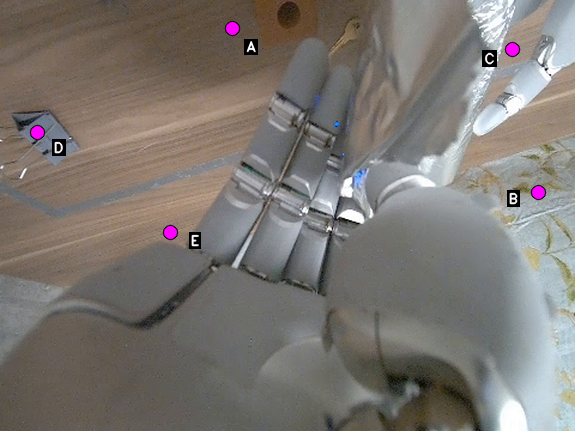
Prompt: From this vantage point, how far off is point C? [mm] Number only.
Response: 321

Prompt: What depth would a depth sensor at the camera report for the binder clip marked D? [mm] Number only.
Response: 319

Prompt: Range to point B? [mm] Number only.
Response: 509

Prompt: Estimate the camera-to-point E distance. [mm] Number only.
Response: 574

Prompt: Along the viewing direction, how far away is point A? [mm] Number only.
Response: 278

